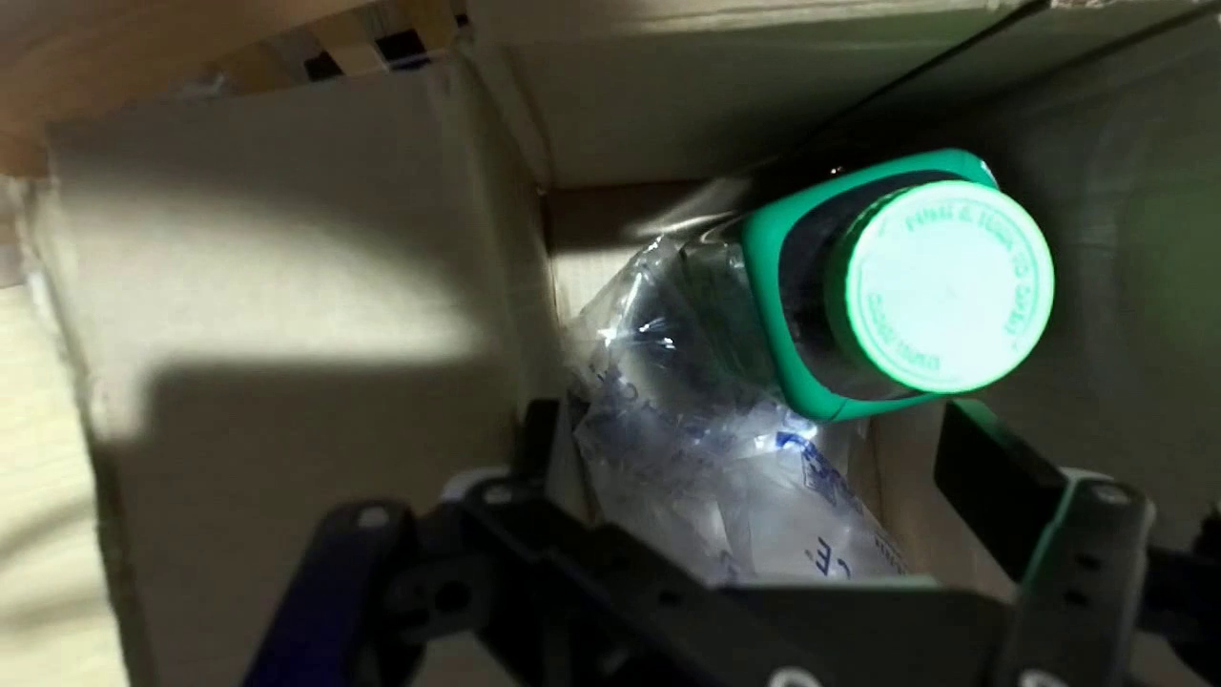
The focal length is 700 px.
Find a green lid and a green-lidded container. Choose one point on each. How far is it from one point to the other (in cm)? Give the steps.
Green lid: pixel (942, 256), depth ≈ 16.9 cm
Green-lidded container: pixel (897, 256), depth ≈ 16.9 cm
Difference in the image plane ≈ 1.1 cm
Depth difference = 16.9 − 16.9 = 0.0 cm
Distance = √(difference in the image plane² + depth difference²) = √(1.1² + 0.0²) = 1.1 cm
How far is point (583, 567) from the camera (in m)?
0.090
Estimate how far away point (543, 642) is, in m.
0.099
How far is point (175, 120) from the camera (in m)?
0.143
